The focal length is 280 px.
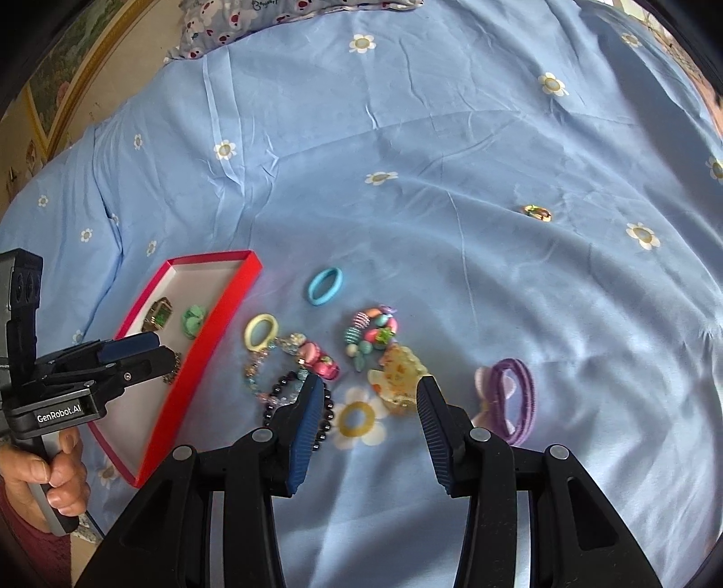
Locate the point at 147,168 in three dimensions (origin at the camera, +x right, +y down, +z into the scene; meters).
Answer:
(-0.548, -0.352, 0.461)

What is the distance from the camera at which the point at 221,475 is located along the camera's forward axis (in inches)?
2.37

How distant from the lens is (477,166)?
11.82 inches

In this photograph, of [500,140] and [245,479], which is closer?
[245,479]

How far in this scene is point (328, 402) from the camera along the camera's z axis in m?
0.180

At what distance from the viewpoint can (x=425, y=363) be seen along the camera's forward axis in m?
0.179

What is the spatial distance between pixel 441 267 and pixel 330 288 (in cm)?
10.1

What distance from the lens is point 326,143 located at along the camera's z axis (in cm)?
40.5

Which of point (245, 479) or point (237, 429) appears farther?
point (237, 429)

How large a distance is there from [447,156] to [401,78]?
0.179 metres

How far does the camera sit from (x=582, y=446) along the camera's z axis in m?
0.103

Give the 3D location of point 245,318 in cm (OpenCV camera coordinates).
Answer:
(-12.6, 0.9, 26.9)

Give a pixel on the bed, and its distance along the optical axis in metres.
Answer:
(407, 136), 0.356 metres

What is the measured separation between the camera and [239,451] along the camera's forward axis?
67mm

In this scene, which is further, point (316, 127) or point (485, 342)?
point (316, 127)

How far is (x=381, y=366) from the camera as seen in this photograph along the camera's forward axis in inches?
7.27

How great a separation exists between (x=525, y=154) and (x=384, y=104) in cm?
23.4
